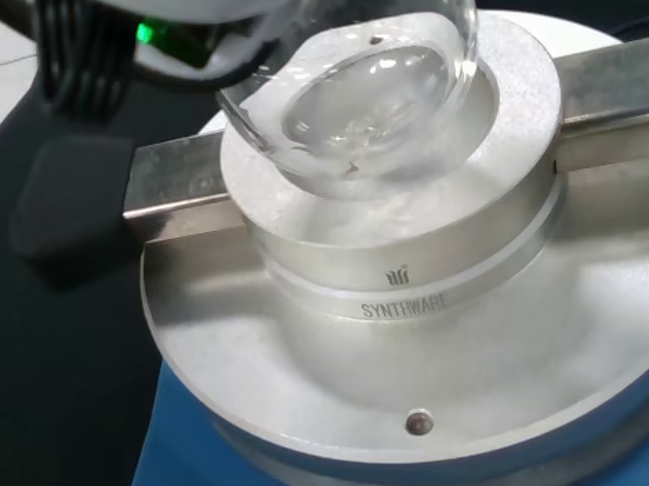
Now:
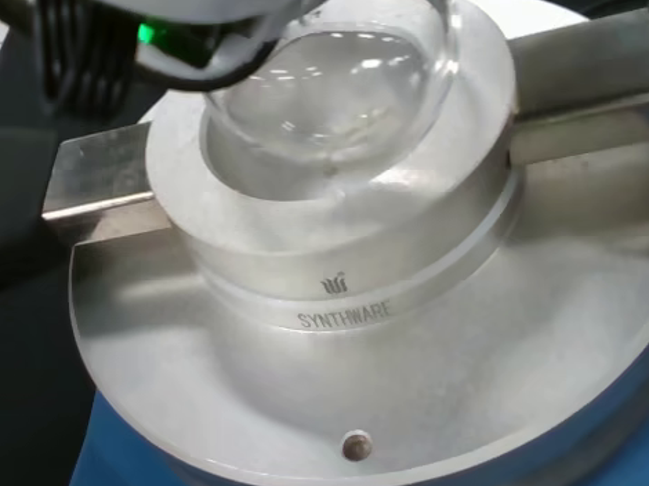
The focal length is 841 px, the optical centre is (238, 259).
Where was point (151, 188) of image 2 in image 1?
[226, 189]
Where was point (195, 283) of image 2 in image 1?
[261, 278]
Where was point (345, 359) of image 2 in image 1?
[405, 346]
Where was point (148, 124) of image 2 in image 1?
[221, 133]
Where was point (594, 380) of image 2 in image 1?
[636, 363]
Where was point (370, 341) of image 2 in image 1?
[428, 330]
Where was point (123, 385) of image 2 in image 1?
[197, 369]
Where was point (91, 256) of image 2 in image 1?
[161, 253]
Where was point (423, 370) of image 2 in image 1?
[477, 355]
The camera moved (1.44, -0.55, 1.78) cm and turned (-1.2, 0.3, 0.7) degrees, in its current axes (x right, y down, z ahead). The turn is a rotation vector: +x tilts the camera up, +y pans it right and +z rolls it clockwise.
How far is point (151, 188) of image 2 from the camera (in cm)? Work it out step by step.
Match in image 1: (226, 189)
Lens distortion: small
Corrected for the turn = (226, 189) rotated by (1.2, -0.3, -0.7) degrees = (221, 171)
Shift in x = 221 - 151 = 70 px
Pixels from centre = 221 - 238 = -17 px
Depth = (focal length · move right - pixels from centre · move ahead) / shift = (841 · 1.44 - (-17) · 1.78) / 70 = (1211.04 - (-30.26)) / 70 = 1241.3 / 70 = 17.7 cm
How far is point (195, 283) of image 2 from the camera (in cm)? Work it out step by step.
Match in image 1: (261, 278)
Lens distortion: small
Corrected for the turn = (261, 278) rotated by (1.2, -0.3, -0.7) degrees = (257, 260)
Shift in x = 257 - 195 = 62 px
Pixels from centre = 257 - 238 = 19 px
Depth = (focal length · move right - pixels from centre · move ahead) / shift = (841 · 1.44 - 19 · 1.78) / 62 = (1211.04 - 33.82) / 62 = 1177.22 / 62 = 19.0 cm
